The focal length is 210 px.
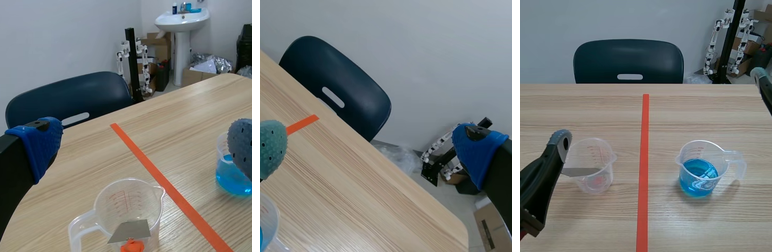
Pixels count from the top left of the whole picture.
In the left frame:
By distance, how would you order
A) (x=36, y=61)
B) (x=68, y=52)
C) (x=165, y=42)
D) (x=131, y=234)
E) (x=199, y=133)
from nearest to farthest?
(x=131, y=234) → (x=199, y=133) → (x=36, y=61) → (x=68, y=52) → (x=165, y=42)

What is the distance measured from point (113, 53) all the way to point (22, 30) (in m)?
0.961

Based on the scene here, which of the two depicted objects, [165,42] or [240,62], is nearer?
[240,62]

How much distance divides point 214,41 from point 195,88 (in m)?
2.148

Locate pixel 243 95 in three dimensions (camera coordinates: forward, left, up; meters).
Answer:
(0.651, -0.373, 0.096)

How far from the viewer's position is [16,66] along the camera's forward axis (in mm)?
1031

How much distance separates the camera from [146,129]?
55.6 centimetres

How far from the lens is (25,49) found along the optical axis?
106.2 cm

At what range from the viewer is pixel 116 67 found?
1974mm

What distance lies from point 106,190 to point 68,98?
1.666 ft

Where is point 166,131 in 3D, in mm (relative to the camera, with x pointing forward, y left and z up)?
(542, -106, -13)

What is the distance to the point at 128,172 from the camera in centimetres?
43.4

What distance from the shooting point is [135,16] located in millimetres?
2193

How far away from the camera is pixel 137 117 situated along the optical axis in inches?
24.22

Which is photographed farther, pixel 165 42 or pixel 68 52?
pixel 165 42

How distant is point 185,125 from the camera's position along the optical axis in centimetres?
55.5

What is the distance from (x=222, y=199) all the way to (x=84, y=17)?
4.881 feet
